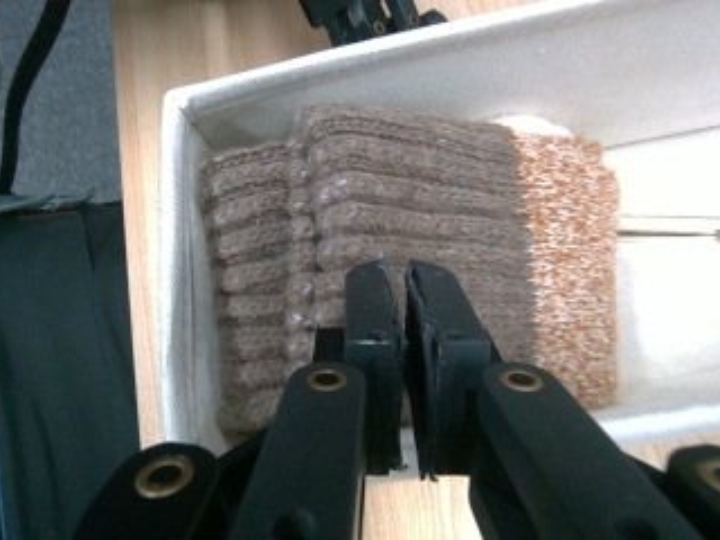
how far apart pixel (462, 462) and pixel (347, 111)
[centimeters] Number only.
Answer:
9.7
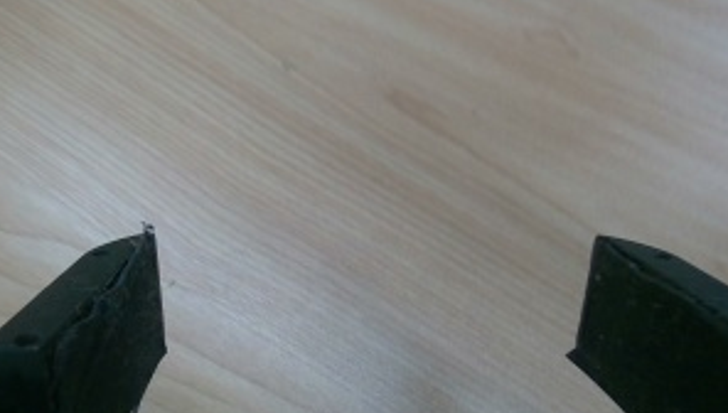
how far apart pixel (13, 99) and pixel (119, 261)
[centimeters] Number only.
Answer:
12.1
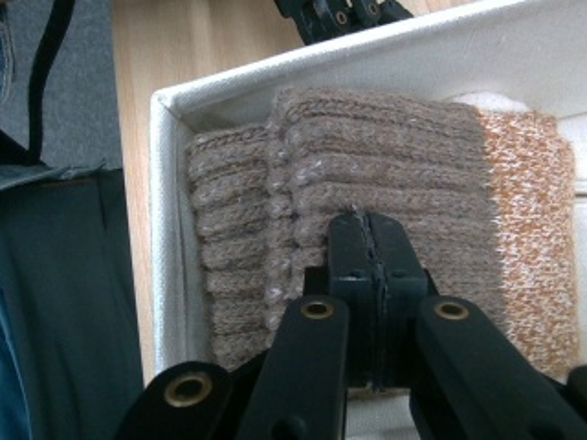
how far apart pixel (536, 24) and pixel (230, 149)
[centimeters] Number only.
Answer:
9.9
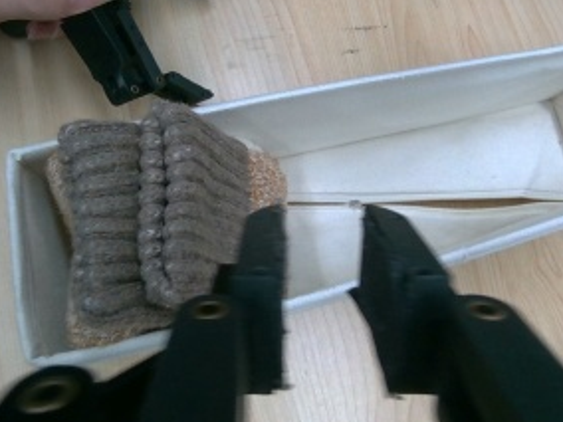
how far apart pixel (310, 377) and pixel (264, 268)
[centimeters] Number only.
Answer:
23.5
